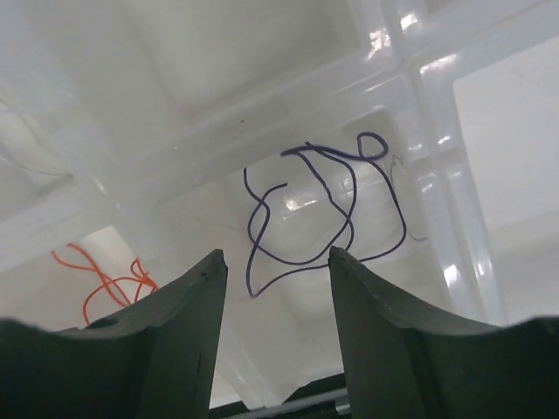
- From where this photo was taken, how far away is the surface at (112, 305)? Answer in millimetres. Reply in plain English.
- The surface at (112, 305) has a depth from the camera of 252 millimetres.
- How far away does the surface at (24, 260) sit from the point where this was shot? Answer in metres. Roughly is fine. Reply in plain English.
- In this image, the depth of the surface at (24, 260) is roughly 0.16 metres.
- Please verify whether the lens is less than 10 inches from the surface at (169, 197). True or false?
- True
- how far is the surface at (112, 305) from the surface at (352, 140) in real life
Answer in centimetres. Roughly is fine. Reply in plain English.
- The real-world distance between the surface at (352, 140) and the surface at (112, 305) is approximately 21 centimetres.
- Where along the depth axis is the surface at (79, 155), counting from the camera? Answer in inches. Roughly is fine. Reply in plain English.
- Along the camera's viewing axis, the surface at (79, 155) is 5 inches out.
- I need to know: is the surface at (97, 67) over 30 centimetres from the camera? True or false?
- False
